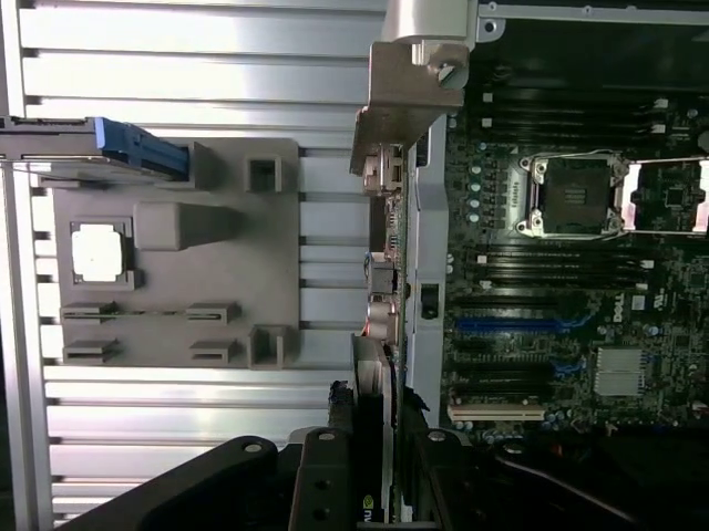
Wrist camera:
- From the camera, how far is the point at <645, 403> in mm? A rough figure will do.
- 410mm.
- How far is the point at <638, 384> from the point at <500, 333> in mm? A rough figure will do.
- About 140mm apart.
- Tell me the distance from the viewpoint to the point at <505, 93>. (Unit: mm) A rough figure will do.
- 369mm.
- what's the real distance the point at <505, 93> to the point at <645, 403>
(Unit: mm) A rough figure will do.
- Just about 317mm.
